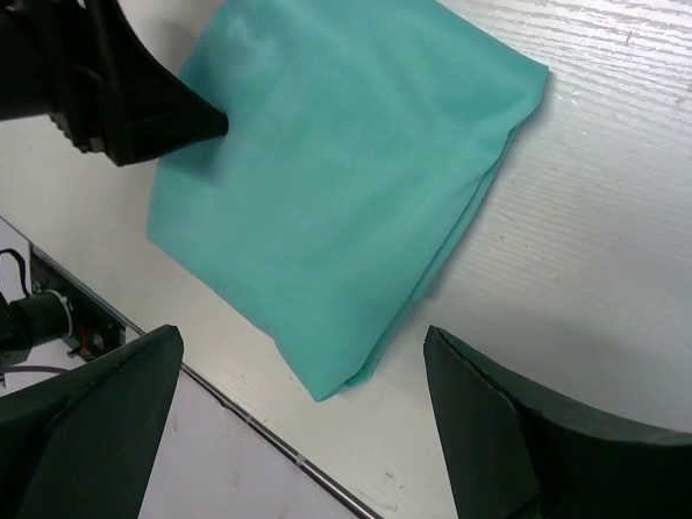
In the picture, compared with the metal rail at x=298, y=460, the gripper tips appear higher.
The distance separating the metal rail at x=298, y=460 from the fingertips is 29 cm.
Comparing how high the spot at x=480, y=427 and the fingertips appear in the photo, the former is lower.
